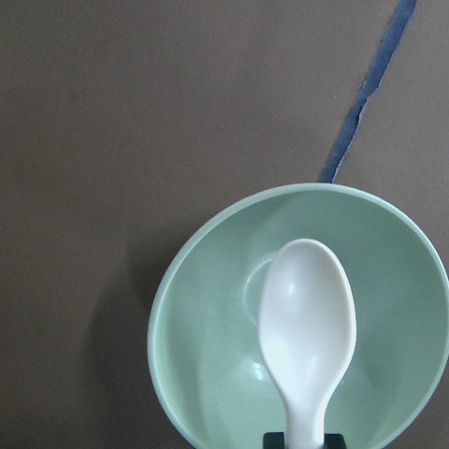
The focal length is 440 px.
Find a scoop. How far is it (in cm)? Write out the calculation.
Location: (307, 317)
Edge pixels: (259, 343), (354, 343)
Apparent size = 354 - 259 = 95 px
Actual size ~ 3.3 cm
Depth = focal length * actual size / apparent size = 440 * 3.3 / 95 = 15.3 cm
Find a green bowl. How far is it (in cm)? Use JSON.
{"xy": [215, 390], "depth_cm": 21.6}
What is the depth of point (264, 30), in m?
0.216
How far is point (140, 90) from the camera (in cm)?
21.1
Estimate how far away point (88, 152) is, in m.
0.211
